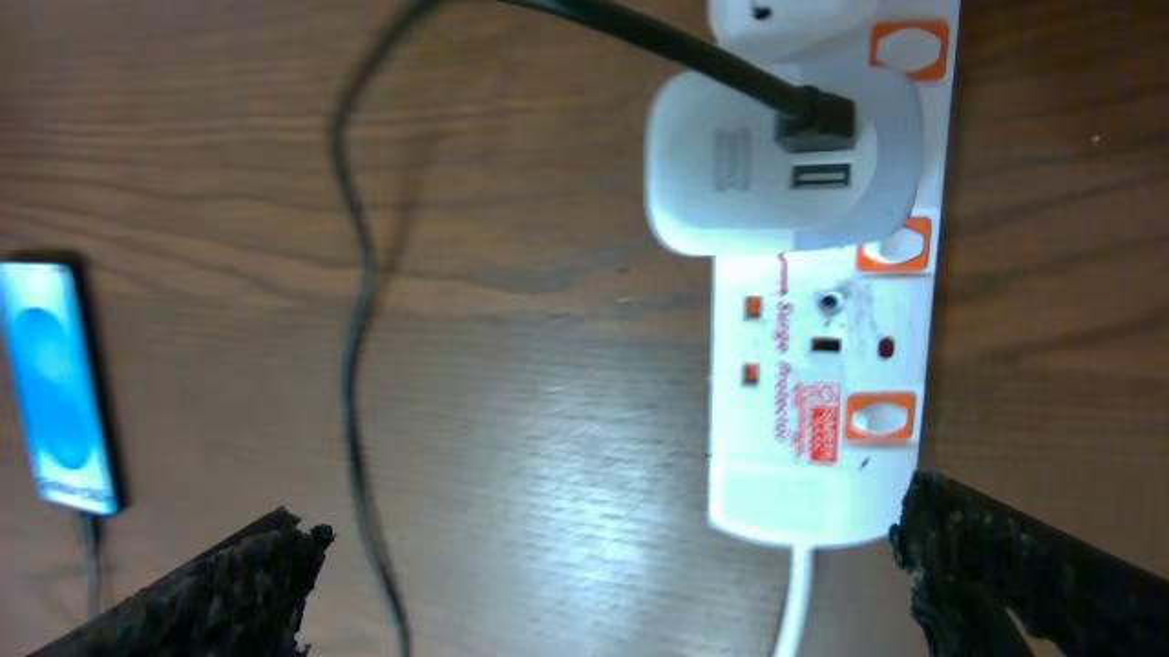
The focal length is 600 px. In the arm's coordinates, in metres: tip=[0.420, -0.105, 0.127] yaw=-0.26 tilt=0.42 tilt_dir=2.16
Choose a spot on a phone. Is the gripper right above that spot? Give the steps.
Phone: at (46, 318)
Going straight down, the gripper lands at: (699, 363)
Offset right in the image ≈ -0.379 m
Offset up in the image ≈ -0.003 m
Image right, in the arm's axes = (cos(yaw), sin(yaw)) = (cos(-0.26), sin(-0.26)) = (0.966, -0.257)
Image up, in the arm's axes = (-sin(yaw), cos(yaw)) = (0.257, 0.966)
Move = offset right × image right + offset up × image up = -0.379 × (0.966, -0.257) + (-0.003) × (0.257, 0.966) = (-0.367, 0.095) m
Target = tip + move = (0.420, -0.105) + (-0.367, 0.095) = (0.053, -0.010) m
Distance to move = √((-0.367)² + 0.095²) = 0.379 m
Lined up (within 0.02 m)? 0.379 ≥ 0.02, so no
